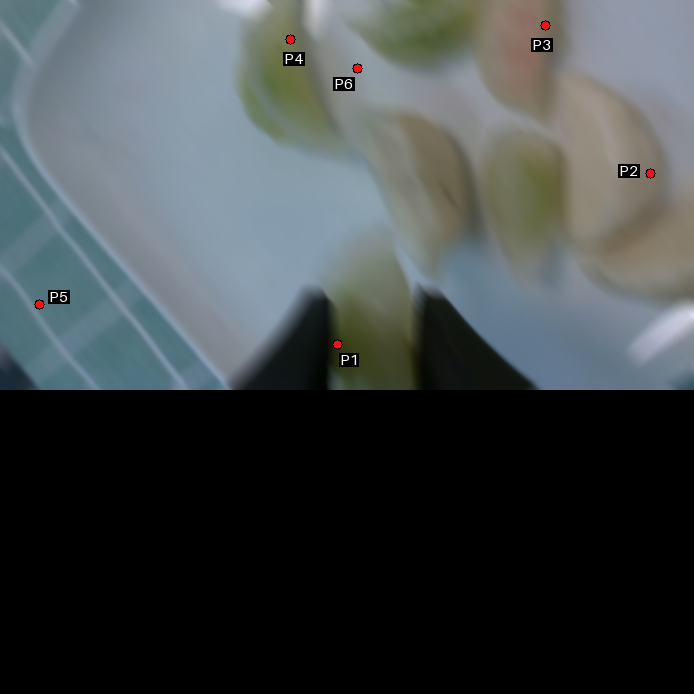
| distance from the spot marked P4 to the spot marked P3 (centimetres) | 8.4 |
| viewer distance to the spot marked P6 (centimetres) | 17.6 |
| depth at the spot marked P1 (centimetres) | 11.6 |
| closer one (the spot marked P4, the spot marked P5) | spot marked P4 |
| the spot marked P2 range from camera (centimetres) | 15.9 |
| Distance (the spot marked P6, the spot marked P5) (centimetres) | 19.3 |
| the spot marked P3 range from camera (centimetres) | 15.6 |
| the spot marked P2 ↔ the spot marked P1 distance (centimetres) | 11.7 |
